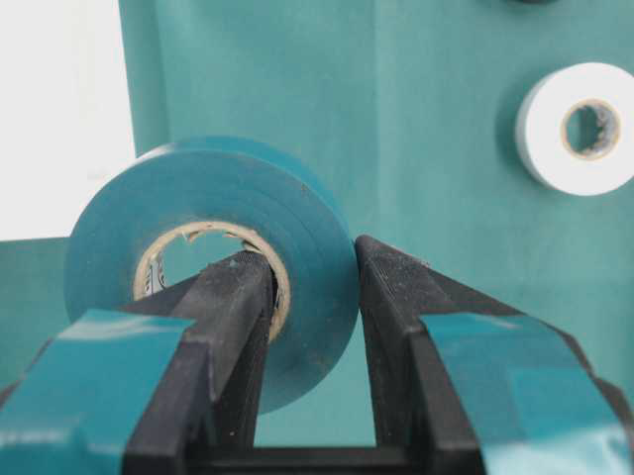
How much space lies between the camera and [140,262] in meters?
0.147

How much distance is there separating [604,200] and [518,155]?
6.3cm

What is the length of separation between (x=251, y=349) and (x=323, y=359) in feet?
0.120

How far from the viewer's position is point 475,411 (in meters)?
0.073

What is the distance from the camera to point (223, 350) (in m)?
0.095

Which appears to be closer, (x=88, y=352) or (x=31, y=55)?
(x=88, y=352)

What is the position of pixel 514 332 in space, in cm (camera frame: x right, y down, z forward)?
(3.0, 1.4, 9.0)

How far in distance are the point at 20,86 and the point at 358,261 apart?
0.298 m

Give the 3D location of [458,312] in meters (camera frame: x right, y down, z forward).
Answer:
(0.024, 0.013, 0.101)

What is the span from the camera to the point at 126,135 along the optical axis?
34.1cm

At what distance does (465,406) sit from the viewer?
0.074 meters

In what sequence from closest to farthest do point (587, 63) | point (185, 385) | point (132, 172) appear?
1. point (185, 385)
2. point (132, 172)
3. point (587, 63)

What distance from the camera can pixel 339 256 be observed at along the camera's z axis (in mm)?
149

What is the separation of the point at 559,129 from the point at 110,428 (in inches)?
14.00

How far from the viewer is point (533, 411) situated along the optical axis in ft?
0.235

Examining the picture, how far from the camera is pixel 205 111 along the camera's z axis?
0.380 m

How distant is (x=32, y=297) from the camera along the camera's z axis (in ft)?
1.289

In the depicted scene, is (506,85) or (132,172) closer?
(132,172)

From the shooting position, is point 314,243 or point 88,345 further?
point 314,243

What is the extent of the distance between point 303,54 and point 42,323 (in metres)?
0.233

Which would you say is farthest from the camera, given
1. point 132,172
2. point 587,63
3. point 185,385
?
point 587,63

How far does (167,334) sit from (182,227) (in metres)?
0.057

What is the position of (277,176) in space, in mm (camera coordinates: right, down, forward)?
(-7, -12, 140)
